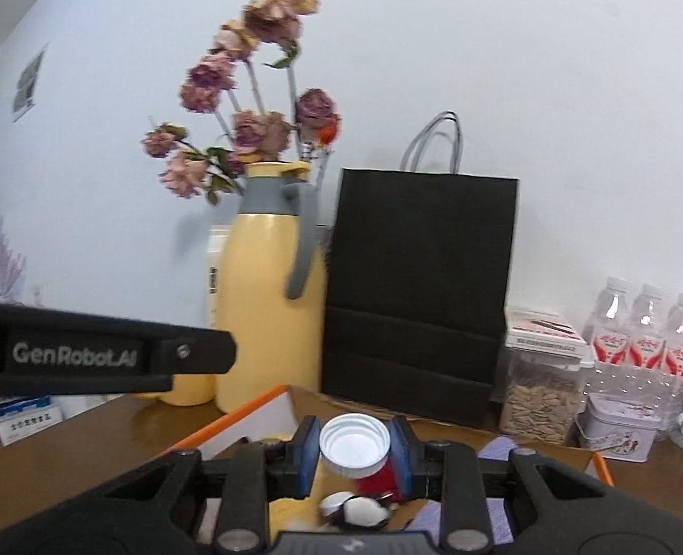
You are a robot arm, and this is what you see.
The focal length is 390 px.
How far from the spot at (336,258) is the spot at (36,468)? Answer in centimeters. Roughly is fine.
The 3D distance between the spot at (36,468) and the spot at (336,258) comes to 48 cm.

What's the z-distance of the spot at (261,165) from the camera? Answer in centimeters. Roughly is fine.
The spot at (261,165) lies at roughly 45 cm from the camera.

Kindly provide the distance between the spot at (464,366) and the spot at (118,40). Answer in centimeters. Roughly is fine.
The 3D distance between the spot at (464,366) and the spot at (118,40) comes to 135 cm.

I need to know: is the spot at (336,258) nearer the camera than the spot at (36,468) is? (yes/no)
no

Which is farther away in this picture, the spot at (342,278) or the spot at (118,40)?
Of the spot at (342,278) and the spot at (118,40), the more distant from the viewpoint is the spot at (118,40).

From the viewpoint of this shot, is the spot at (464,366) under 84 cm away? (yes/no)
yes

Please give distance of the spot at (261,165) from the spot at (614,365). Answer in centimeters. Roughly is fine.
The real-world distance between the spot at (261,165) and the spot at (614,365) is approximately 54 cm.

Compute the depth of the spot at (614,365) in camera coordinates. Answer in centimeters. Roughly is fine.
The spot at (614,365) is at a depth of 44 cm.

